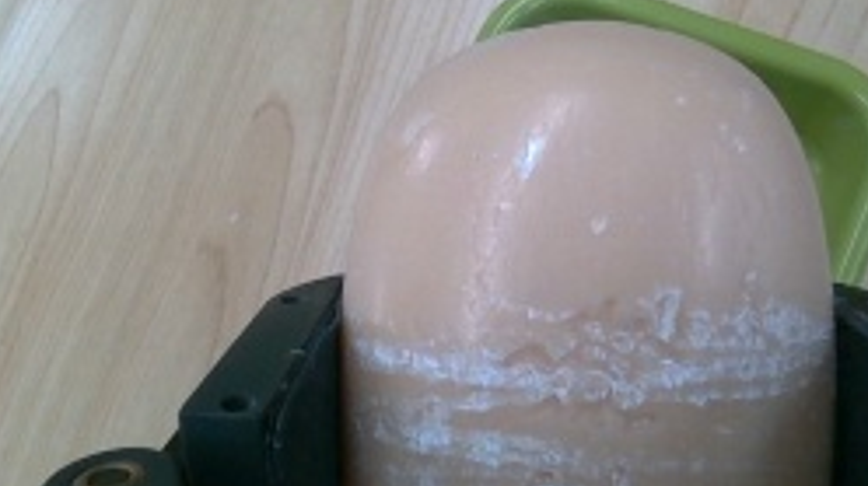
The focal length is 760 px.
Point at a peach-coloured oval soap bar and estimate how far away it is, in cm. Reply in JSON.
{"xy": [589, 354], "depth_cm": 7.0}
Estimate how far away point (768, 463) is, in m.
0.07
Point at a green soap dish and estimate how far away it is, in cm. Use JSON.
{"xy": [838, 106], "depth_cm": 15.4}
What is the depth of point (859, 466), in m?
0.08
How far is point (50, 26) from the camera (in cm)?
21.3
